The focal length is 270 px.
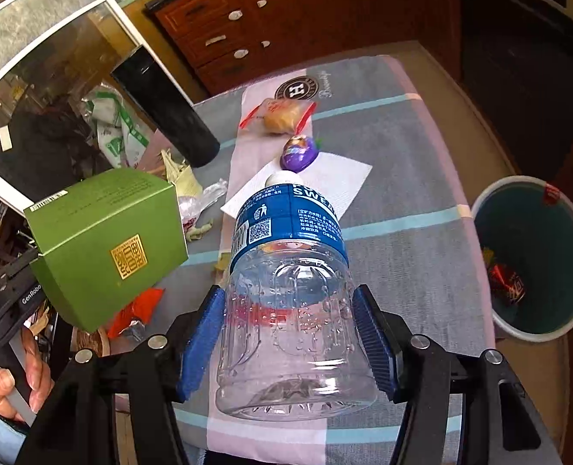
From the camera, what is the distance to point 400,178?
11.27 inches

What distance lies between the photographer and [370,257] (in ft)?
0.858

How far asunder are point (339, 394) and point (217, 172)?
38.6 centimetres

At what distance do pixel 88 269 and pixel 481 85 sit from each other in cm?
109.7

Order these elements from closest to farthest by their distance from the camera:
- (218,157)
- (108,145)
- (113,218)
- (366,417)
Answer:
(113,218)
(366,417)
(218,157)
(108,145)

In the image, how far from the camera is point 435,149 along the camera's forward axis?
28.3cm

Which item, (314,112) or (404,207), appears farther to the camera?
(314,112)

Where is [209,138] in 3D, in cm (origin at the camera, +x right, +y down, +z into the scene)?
(-12.9, -15.6, 41.2)

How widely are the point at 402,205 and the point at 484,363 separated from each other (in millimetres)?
236

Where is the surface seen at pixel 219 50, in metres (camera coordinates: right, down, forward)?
(-0.367, -0.976, 1.157)

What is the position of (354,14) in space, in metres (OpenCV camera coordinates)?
(0.336, -1.084, 0.968)

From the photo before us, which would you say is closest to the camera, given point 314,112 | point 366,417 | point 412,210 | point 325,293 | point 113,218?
point 325,293

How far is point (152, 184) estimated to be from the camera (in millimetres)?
157

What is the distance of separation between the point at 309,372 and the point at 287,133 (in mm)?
359

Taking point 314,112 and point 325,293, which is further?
point 314,112

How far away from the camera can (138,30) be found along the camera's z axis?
2.772 ft

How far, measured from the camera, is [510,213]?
0.319 meters

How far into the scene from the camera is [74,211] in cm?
12.6

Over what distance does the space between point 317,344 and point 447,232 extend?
0.219 m

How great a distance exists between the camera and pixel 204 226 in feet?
1.152

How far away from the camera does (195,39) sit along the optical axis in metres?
1.075

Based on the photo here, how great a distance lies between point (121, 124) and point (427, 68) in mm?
1483

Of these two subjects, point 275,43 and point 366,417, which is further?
point 275,43
